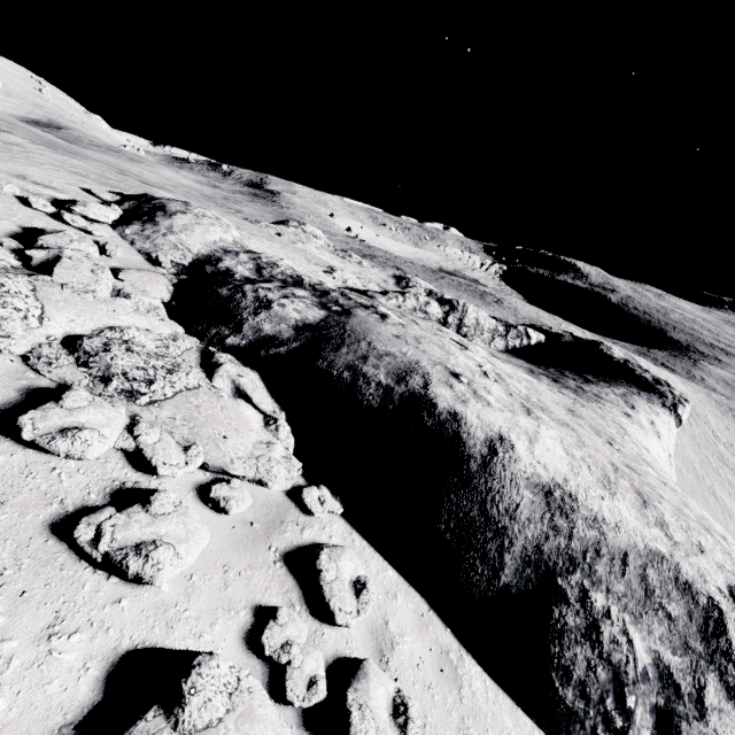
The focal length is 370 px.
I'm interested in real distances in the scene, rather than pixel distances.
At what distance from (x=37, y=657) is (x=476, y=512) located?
527 cm

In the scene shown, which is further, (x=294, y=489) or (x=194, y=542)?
(x=294, y=489)

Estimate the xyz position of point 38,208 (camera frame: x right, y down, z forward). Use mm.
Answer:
(-7110, -3437, 7941)

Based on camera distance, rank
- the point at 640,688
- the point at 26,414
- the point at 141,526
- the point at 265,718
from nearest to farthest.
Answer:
the point at 265,718 < the point at 141,526 < the point at 26,414 < the point at 640,688

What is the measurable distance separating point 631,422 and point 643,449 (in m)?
2.75

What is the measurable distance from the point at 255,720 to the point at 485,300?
5039 cm

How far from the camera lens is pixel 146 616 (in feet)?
10.8

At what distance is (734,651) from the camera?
5.81m

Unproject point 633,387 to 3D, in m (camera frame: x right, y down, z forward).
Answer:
(13.08, 0.99, 18.08)

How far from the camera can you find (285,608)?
3988mm

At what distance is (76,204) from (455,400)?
972cm

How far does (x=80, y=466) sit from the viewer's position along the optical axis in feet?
13.2

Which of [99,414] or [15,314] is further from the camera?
[15,314]

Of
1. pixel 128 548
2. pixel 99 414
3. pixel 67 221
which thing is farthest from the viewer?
pixel 67 221

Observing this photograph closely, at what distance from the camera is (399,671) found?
14.3ft

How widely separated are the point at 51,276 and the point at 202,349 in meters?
2.42

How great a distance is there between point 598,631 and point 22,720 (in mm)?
6629

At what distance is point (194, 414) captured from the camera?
16.9 feet

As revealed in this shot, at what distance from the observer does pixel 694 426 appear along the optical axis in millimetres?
43969

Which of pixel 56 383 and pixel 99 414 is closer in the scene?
pixel 99 414

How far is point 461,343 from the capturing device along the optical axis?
11.7 metres

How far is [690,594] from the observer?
19.7 ft

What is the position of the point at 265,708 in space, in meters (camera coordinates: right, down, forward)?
(-0.84, 2.82, 3.04)
